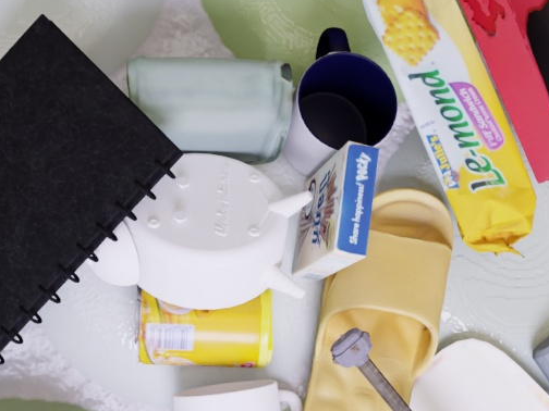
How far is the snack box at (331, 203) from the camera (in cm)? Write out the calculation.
Opposite edges: (345, 145), (326, 277)
Real size: about 10.3 cm
Size in pixels = sqrt((345 - 326)^2 + (277 - 145)^2) = 133 px
Focal length: about 1000 px
Distance from the camera = focal length * real size / size in pixels = 1000 * 10.3 / 133 = 77.4 cm
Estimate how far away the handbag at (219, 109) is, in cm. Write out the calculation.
Opposite edges: (128, 93), (292, 104)
Real size: about 12.8 cm
Size in pixels = sqrt((292 - 128)^2 + (104 - 93)^2) = 164 px
Distance from the camera = focal length * real size / size in pixels = 1000 * 12.8 / 164 = 78.0 cm
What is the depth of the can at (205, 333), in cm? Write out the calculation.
Opposite edges: (138, 329), (272, 329)
Real size: about 10.4 cm
Size in pixels = 272 - 138 = 134 px
Distance from the camera = focal length * real size / size in pixels = 1000 * 10.4 / 134 = 77.6 cm
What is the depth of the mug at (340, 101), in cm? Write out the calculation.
Opposite edges: (328, 27), (328, 158)
Real size: about 10.5 cm
Size in pixels = 158 - 27 = 131 px
Distance from the camera = focal length * real size / size in pixels = 1000 * 10.5 / 131 = 80.2 cm
